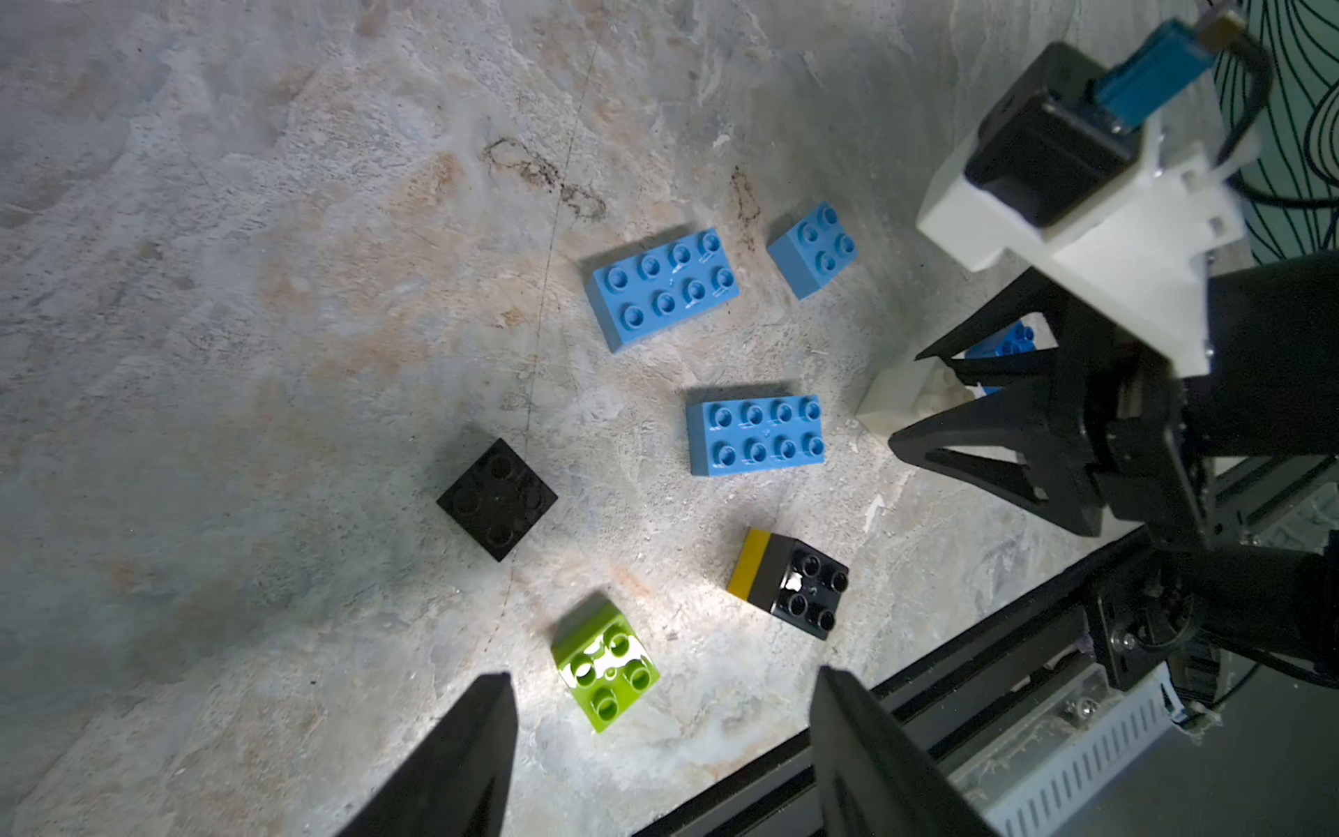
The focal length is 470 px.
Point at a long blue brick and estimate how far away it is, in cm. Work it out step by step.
Location: (671, 283)
Opposite edges: (595, 316), (727, 258)
Apparent size = sqrt((727 - 595)^2 + (316 - 258)^2) = 144 px
Physical size: about 6.7 cm
Depth = focal length * physical size / apparent size = 470 * 6.7 / 144 = 21.9 cm
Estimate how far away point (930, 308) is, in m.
0.289
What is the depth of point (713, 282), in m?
0.215
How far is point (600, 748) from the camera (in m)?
0.203
